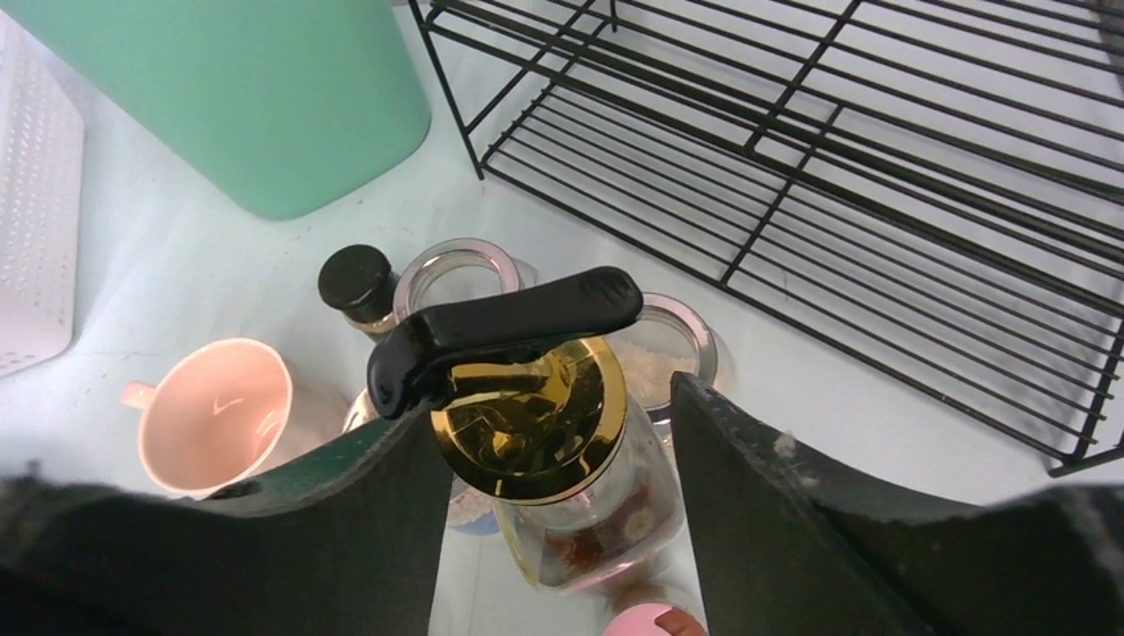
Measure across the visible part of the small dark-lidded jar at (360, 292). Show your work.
Actual size: about 3.7 cm
Opposite edges: (343, 313), (388, 260)
Size in the image = sqrt((388 - 343)^2 + (313 - 260)^2) = 70 px
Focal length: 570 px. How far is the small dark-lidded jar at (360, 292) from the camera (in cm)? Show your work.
Distance from the camera = focal length * actual size / size in the image = 570 * 3.7 / 70 = 30.1 cm
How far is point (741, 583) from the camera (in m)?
0.089
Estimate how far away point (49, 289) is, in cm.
42.6
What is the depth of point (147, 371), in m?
0.426
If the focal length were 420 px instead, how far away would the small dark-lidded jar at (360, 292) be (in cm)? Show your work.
Distance from the camera = focal length * actual size / size in the image = 420 * 3.7 / 70 = 22.2 cm
